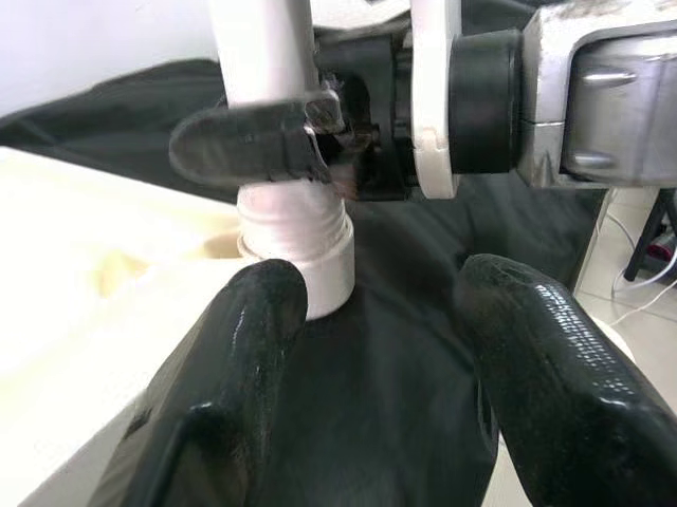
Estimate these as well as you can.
Prompt: does pixel (250,390) sit closer to the lens than pixel (217,138) does
Response: yes

Prompt: Estimate depth: pixel (409,429). A rough figure will do. Use a full sentence.
Response: The estimated depth of pixel (409,429) from the camera is 15 cm.

Prompt: Report the point-to-point distance between pixel (658,72) and pixel (372,195). A rough figure will do. Use a full sentence.
Response: From pixel (658,72) to pixel (372,195) it is 8 cm.

Prompt: Next: pixel (372,195) or pixel (302,307), which is closer to the camera? Use a full sentence.
Response: Of pixel (372,195) and pixel (302,307), nearest the camera position is pixel (302,307).

Prompt: Give me the range from the camera to pixel (273,210). A rough figure will do. Use a full sentence.
Response: The distance from the camera to pixel (273,210) is 17 cm.

